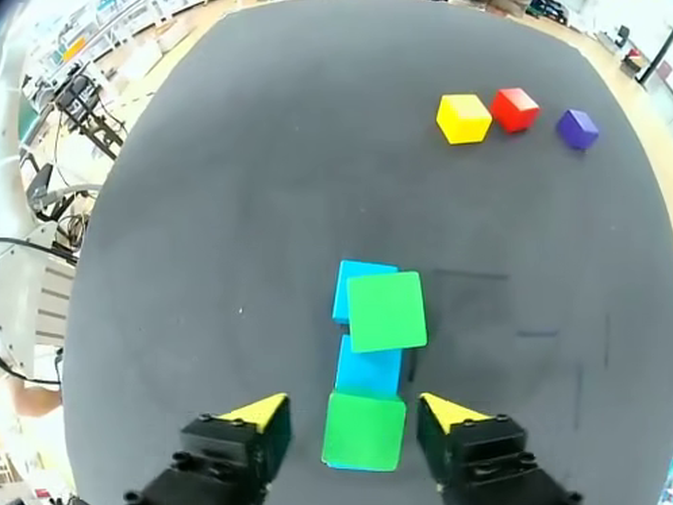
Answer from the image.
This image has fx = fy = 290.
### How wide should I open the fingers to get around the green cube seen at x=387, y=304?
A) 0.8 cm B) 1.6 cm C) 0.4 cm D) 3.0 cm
D)

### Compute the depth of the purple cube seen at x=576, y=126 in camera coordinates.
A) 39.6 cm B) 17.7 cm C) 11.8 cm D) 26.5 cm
B)

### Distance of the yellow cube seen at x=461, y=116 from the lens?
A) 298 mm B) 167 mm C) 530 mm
B)

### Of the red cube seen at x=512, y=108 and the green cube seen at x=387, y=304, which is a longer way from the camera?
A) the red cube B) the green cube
A)

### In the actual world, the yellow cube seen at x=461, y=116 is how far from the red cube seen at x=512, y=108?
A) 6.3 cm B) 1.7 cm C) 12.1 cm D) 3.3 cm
A)

